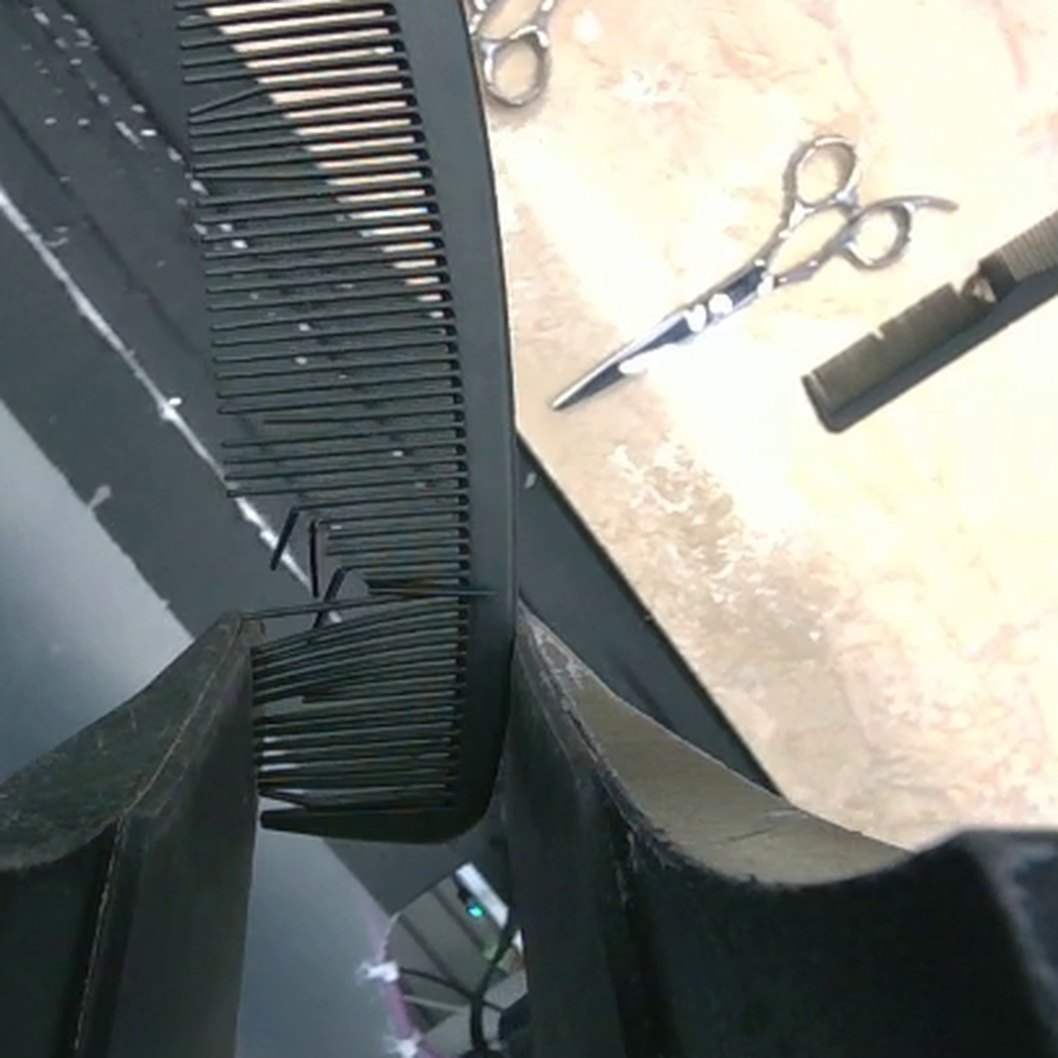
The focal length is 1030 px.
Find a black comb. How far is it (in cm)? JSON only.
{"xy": [334, 118], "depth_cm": 11.9}
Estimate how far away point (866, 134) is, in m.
0.383
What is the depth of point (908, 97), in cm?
38.1
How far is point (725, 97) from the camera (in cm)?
38.1
